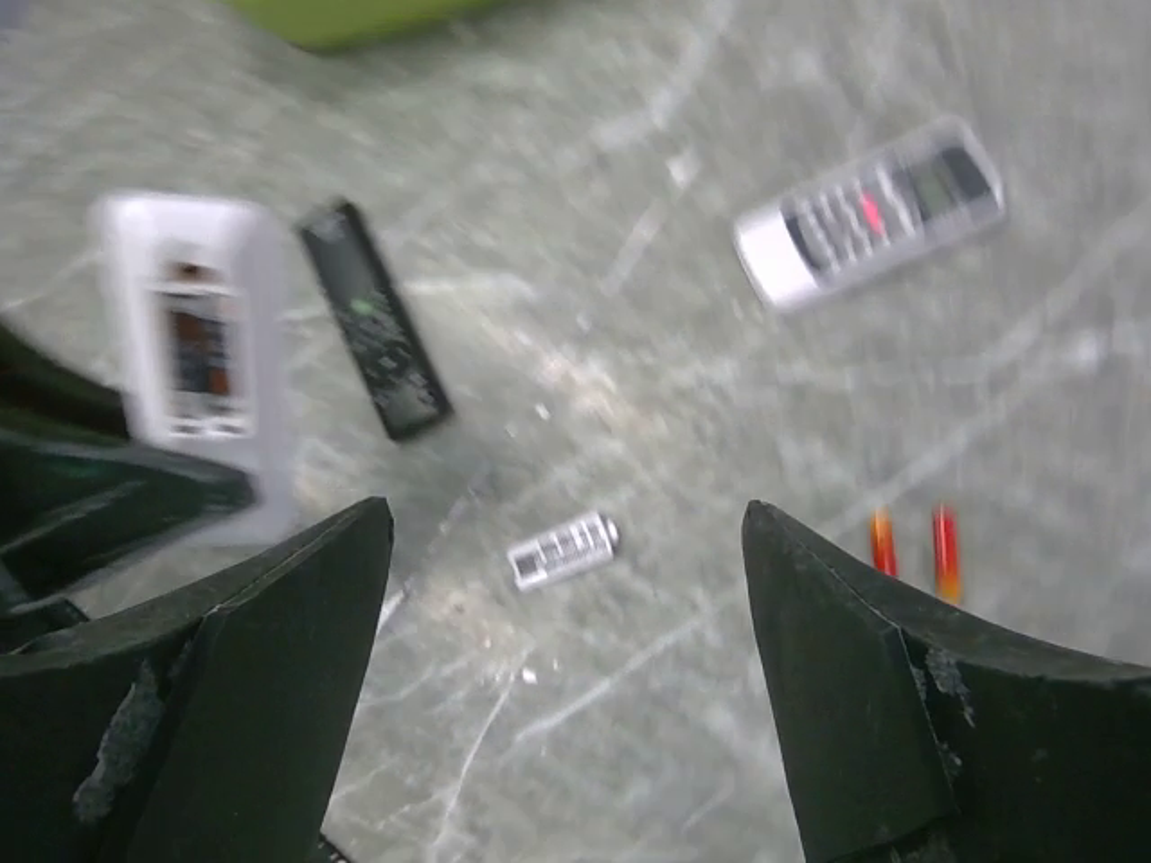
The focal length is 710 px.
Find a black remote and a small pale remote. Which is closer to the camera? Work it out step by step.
Black remote: at (385, 346), depth ≈ 40.6 cm
Small pale remote: at (925, 193), depth ≈ 36.8 cm
Compare the depths: 36.8 < 40.6
Closer to the camera: small pale remote
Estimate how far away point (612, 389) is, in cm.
39.3
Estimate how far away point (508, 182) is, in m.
0.428
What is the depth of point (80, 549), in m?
0.242
